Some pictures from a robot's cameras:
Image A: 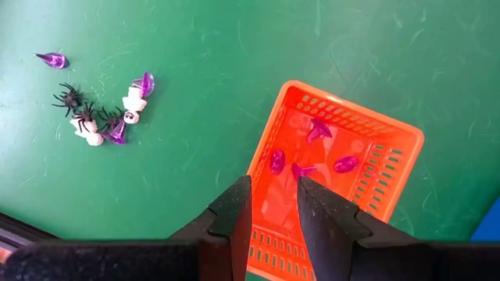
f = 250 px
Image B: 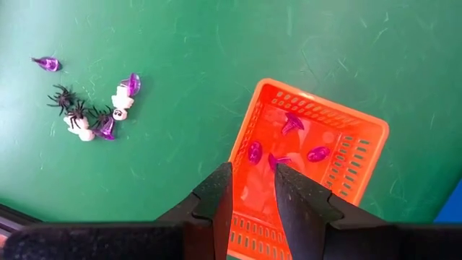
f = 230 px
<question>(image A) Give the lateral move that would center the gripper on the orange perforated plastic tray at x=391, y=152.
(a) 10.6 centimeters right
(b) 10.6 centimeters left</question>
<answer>a</answer>
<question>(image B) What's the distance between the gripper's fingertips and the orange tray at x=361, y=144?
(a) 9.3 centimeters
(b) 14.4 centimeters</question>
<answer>b</answer>
